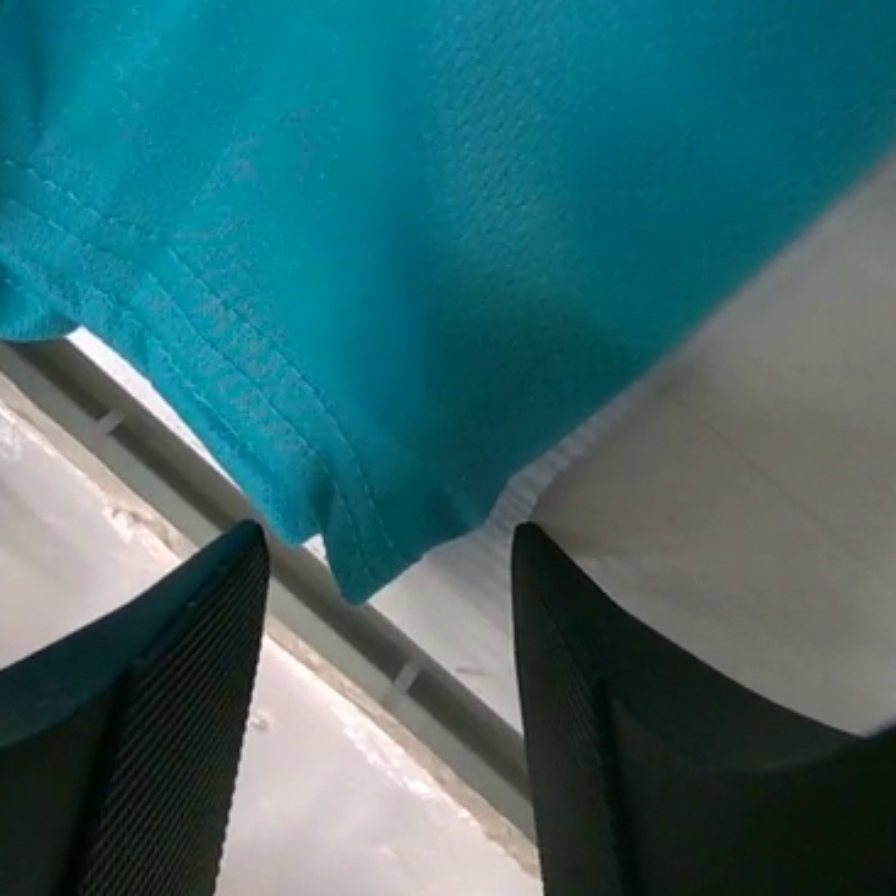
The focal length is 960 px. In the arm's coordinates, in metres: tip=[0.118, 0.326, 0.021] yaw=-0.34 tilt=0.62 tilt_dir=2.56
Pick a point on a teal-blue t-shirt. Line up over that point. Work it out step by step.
Teal-blue t-shirt: at (390, 133)
Where the gripper would land: (386, 537)
Gap right in the image ≈ -0.001 m
Gap up in the image ≈ 0.064 m
Image right, in the arm's axes = (cos(yaw), sin(yaw)) = (cos(-0.34), sin(-0.34)) = (0.943, -0.333)
Image up, in the arm's axes = (-sin(yaw), cos(yaw)) = (0.333, 0.943)
Move = gap right × image right + gap up × image up = -0.001 × (0.943, -0.333) + 0.064 × (0.333, 0.943) = (0.020, 0.061) m
Goal = tip + move = (0.118, 0.326) + (0.020, 0.061) = (0.138, 0.387) m
Distance to move = √(0.020² + 0.061²) = 0.064 m
Already lined up (within 0.02 m)? 0.064 ≥ 0.02, so no
